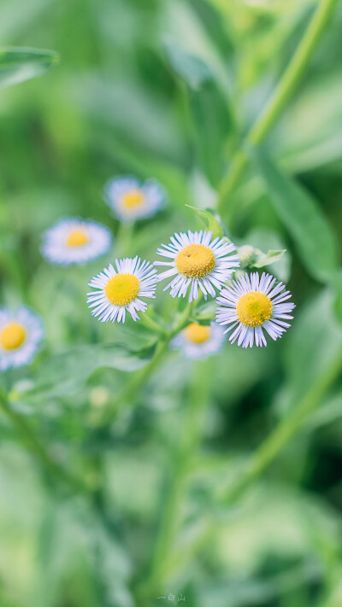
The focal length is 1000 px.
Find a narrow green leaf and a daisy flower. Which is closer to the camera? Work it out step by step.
Narrow green leaf: at (204, 110), depth ≈ 26.7 cm
Daisy flower: at (197, 264), depth ≈ 18.4 cm
Compare the depths: 18.4 < 26.7
Closer: daisy flower
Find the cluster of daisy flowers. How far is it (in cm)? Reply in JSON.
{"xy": [192, 282], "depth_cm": 18.7}
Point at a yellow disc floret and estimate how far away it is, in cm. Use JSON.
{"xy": [195, 261], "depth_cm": 18.5}
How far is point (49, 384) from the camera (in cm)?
22.1
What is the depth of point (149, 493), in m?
0.345
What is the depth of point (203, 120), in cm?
26.6
